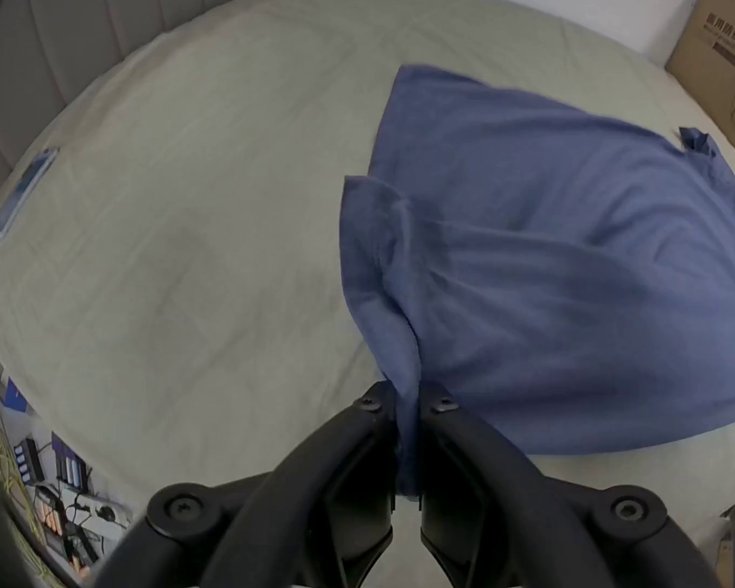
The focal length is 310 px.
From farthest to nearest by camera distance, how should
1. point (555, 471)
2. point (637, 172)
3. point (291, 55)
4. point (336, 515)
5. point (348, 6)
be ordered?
point (348, 6)
point (291, 55)
point (637, 172)
point (555, 471)
point (336, 515)

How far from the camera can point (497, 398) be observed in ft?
0.436

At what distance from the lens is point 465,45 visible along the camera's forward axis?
327 mm

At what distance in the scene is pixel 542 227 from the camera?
0.178 metres

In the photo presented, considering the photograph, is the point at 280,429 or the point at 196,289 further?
the point at 196,289

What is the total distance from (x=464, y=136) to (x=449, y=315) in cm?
16.2

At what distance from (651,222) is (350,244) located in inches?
9.62

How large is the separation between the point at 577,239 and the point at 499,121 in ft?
0.440

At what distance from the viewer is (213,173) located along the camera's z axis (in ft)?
0.680

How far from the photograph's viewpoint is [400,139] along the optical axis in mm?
220

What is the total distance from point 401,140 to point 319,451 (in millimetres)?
221

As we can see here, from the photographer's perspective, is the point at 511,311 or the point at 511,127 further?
the point at 511,127

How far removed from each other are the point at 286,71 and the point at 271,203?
0.686 ft

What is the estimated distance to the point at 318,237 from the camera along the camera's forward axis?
0.181 meters

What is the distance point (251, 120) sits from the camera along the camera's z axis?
0.237m

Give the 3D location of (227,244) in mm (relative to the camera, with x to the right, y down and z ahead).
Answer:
(-88, -28, 179)

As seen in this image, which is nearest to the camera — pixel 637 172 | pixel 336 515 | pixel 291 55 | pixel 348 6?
pixel 336 515

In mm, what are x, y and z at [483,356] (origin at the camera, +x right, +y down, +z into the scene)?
(54, 31, 137)

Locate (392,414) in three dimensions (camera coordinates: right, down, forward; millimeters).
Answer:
(7, 38, 91)

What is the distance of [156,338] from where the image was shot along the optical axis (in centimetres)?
15.2

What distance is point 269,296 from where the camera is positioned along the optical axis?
164 mm

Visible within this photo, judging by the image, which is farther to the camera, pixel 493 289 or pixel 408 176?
pixel 408 176

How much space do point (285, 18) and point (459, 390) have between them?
2.003 feet
